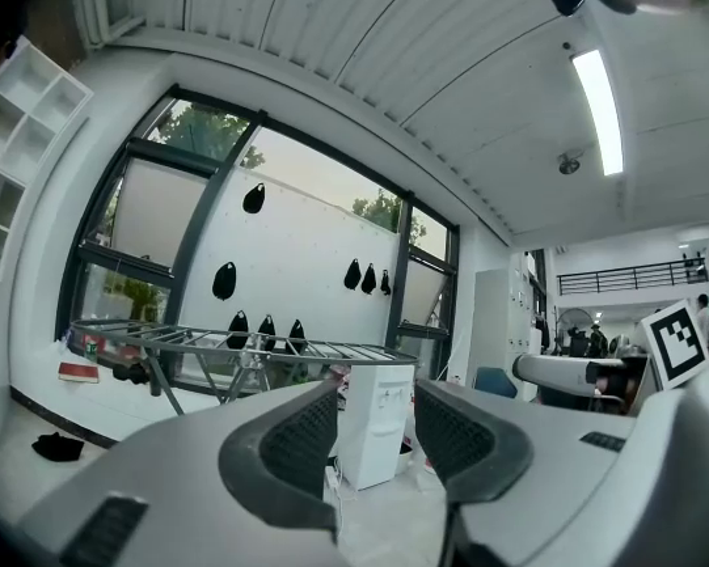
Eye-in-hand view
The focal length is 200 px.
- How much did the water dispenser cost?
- Can't tell from the photo.
- So how far away from us is the spot at <435, 178> in this picture (m)?
- 1.83 m from the camera.
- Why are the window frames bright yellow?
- They aren't yellow; they're dark grey or black.
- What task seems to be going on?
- It may involve handling the black items near the folding drying rack, but no object is being gripped yet.
- Which is closer to the camera if you compare the spot at <409, 204> and the spot located at <216, 338>?
- Closer: the spot located at <216, 338>
